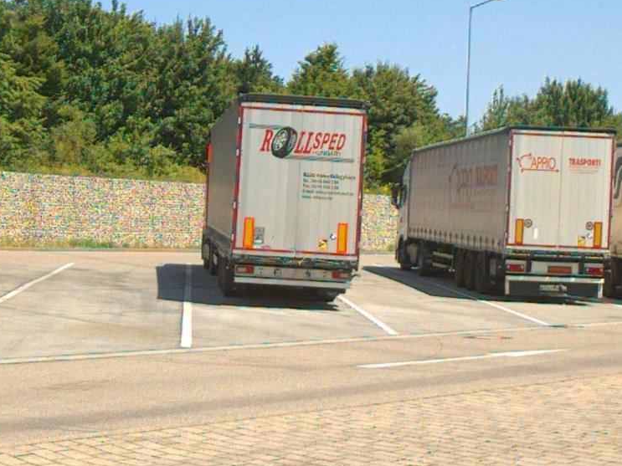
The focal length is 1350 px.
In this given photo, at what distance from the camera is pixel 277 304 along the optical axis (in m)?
27.6

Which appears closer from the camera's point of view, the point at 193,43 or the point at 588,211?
the point at 588,211

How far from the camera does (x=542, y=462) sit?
29.1 feet

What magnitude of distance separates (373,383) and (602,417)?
321 cm

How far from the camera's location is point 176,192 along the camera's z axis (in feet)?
182

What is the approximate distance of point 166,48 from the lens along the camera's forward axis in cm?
6129

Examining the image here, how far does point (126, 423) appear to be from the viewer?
10.6 m

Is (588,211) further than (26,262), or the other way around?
(26,262)

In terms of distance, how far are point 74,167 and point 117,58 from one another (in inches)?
257

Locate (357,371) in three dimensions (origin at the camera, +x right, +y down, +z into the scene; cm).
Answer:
(53, 151, 1563)

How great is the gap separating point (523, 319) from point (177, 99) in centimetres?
3492

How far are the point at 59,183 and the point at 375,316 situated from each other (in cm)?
2749

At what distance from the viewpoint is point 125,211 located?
53155mm

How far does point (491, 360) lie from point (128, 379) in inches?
209

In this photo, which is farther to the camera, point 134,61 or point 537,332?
point 134,61

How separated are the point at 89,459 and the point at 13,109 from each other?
4561cm

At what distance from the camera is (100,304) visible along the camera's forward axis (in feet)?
82.9

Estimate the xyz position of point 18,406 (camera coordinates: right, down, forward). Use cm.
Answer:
(-254, 144, 1163)

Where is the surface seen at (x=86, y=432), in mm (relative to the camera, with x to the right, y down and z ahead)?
(-1693, 1438, 10099)

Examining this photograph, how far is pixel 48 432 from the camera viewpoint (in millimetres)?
9986

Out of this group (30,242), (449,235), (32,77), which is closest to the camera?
(449,235)

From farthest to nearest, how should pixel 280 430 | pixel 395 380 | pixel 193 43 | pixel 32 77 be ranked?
pixel 193 43
pixel 32 77
pixel 395 380
pixel 280 430

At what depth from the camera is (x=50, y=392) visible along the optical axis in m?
12.8
